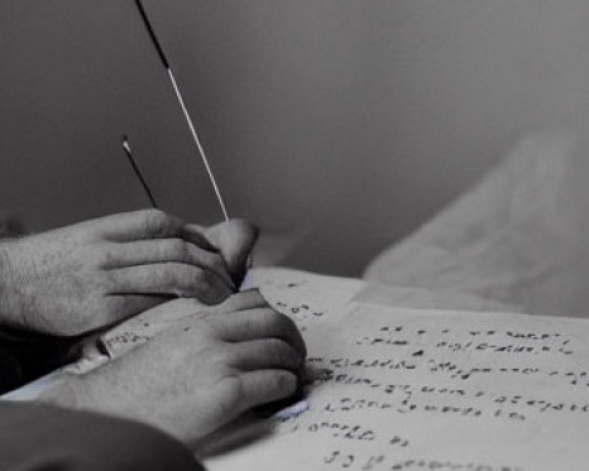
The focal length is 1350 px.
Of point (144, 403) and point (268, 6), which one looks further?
point (268, 6)

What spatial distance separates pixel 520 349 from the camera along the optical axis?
110 cm

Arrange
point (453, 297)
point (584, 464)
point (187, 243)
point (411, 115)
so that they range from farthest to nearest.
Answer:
point (411, 115)
point (453, 297)
point (187, 243)
point (584, 464)

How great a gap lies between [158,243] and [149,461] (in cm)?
39

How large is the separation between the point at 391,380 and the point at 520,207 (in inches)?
26.9

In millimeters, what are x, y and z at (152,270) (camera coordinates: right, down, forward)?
(-107, 26, 1026)

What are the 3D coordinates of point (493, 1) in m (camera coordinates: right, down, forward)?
(0.24, -0.28, 1.61)

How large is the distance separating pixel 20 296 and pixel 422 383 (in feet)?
1.02

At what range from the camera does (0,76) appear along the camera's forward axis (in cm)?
193

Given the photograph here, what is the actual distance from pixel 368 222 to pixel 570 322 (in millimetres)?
608

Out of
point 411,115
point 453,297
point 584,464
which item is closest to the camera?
point 584,464

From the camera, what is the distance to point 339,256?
1776 millimetres

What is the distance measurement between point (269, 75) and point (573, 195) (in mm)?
430

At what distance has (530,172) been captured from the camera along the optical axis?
1644 mm

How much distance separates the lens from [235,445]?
3.00 feet

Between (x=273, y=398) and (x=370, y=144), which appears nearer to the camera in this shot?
(x=273, y=398)

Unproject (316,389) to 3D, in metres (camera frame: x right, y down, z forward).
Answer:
(0.02, 0.11, 1.01)

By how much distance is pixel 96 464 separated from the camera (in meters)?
0.65

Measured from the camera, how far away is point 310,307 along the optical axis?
1231mm

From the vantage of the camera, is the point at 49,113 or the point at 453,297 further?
the point at 49,113

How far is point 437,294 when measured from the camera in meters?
1.34

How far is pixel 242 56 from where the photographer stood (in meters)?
1.78

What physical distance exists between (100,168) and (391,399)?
1008 mm
